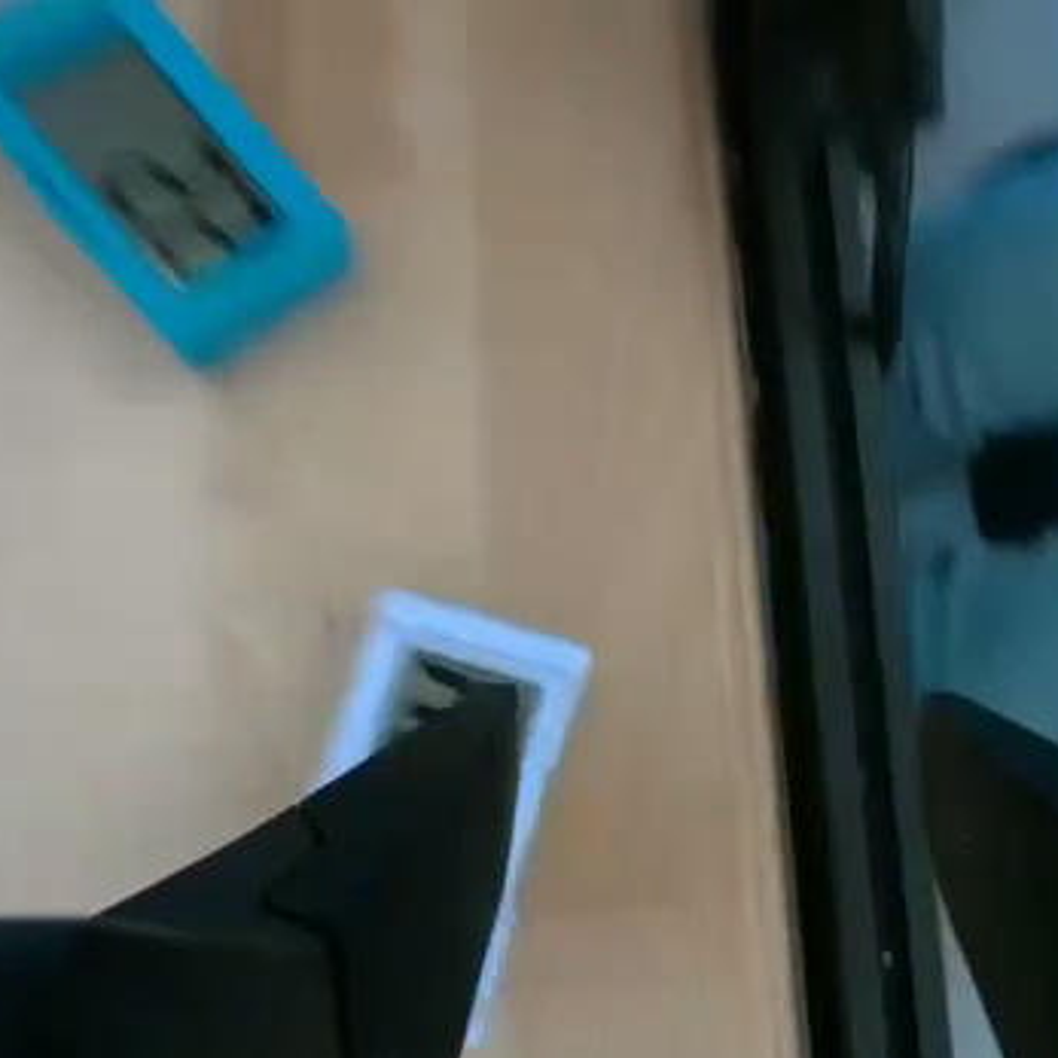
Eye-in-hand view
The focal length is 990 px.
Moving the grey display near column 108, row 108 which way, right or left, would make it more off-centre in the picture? Left
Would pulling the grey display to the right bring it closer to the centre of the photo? Yes
